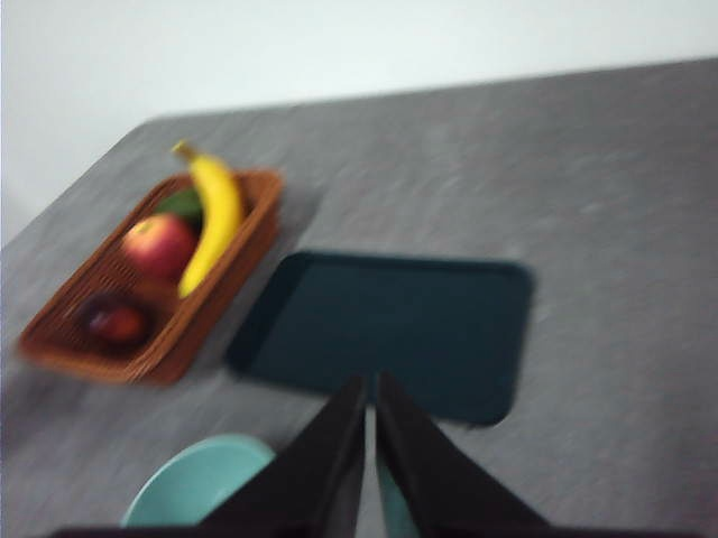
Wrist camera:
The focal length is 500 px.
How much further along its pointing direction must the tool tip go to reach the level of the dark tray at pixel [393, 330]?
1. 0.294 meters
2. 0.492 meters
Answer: 1.
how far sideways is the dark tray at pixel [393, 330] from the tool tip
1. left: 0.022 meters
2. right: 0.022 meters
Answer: 2.
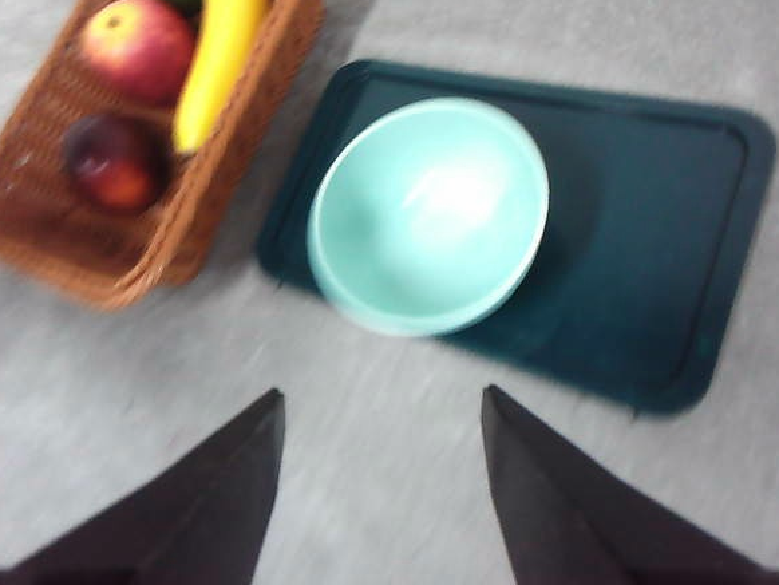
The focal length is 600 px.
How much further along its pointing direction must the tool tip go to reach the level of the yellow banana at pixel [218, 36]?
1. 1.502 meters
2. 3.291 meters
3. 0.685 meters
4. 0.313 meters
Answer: 4.
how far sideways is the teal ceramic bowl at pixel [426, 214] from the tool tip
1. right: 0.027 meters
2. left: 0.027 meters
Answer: 1.
